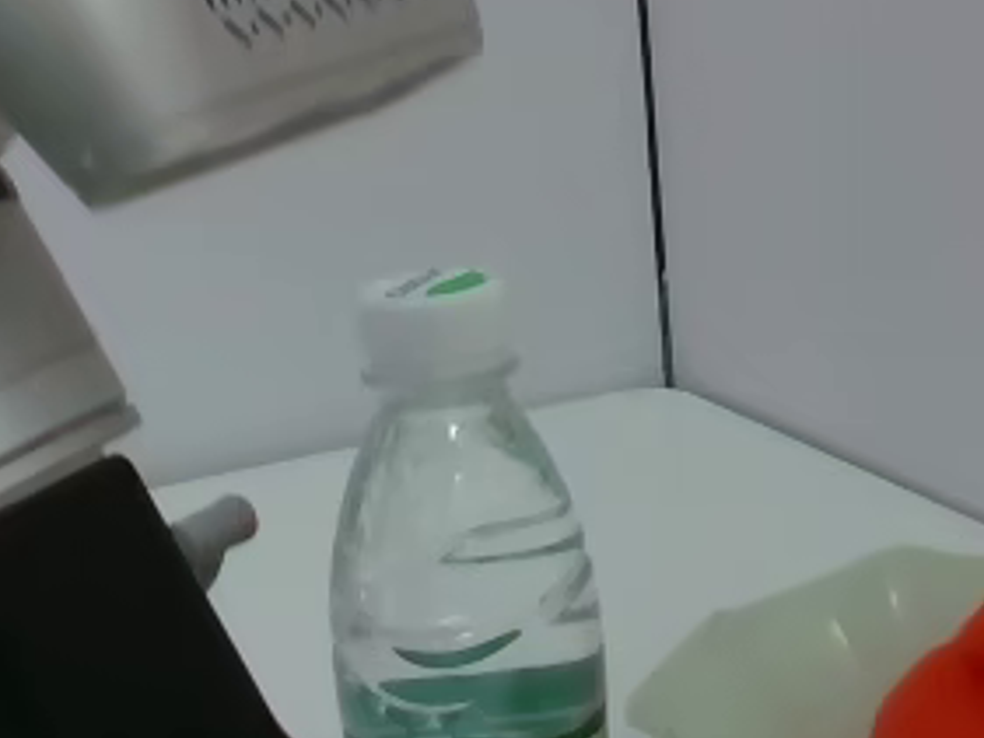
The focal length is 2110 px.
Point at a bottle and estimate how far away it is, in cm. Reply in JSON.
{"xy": [470, 673], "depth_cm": 44.2}
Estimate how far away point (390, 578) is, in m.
0.443
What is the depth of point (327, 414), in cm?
94.5
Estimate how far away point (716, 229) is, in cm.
93.4
